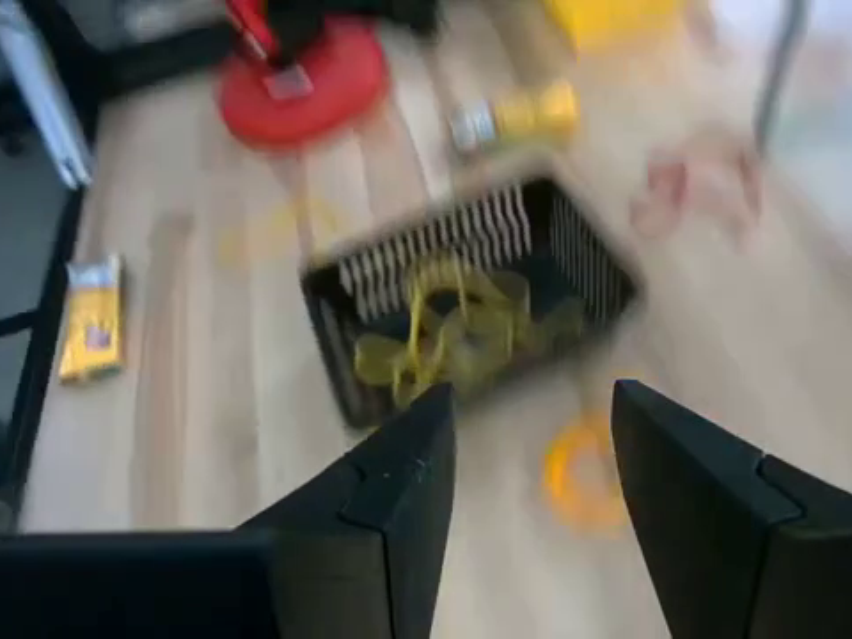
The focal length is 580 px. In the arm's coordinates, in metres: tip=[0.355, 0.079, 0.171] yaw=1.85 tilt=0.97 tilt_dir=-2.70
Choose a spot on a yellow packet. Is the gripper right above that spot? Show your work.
Yellow packet: at (91, 354)
Where the gripper would land: (612, 580)
Offset right in the image ≈ -0.306 m
Offset up in the image ≈ 0.134 m
Image right, in the arm's axes = (cos(yaw), sin(yaw)) = (cos(1.85), sin(1.85)) = (-0.276, 0.961)
Image up, in the arm's axes = (-sin(yaw), cos(yaw)) = (-0.961, -0.276)
Move = offset right · image right + offset up · image up = -0.306 · (-0.276, 0.961) + 0.134 · (-0.961, -0.276) = (-0.044, -0.331) m
Target = tip + move = (0.355, 0.079) + (-0.044, -0.331) = (0.311, -0.252) m
Distance to move = √((-0.044)² + (-0.331)²) = 0.334 m
Lined up (within 0.02 m)? 0.334 ≥ 0.02, so no
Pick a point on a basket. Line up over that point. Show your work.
Basket: at (520, 231)
Where the gripper would land: (612, 580)
Offset right in the image ≈ -0.033 m
Offset up in the image ≈ 0.195 m
Image right, in the arm's axes = (cos(yaw), sin(yaw)) = (cos(1.85), sin(1.85)) = (-0.276, 0.961)
Image up, in the arm's axes = (-sin(yaw), cos(yaw)) = (-0.961, -0.276)
Move = offset right · image right + offset up · image up = -0.033 · (-0.276, 0.961) + 0.195 · (-0.961, -0.276) = (-0.178, -0.086) m
Target = tip + move = (0.355, 0.079) + (-0.178, -0.086) = (0.177, -0.007) m
Distance to move = √((-0.178)² + (-0.086)²) = 0.198 m
Already lined up (within 0.02 m)? 0.198 ≥ 0.02, so no
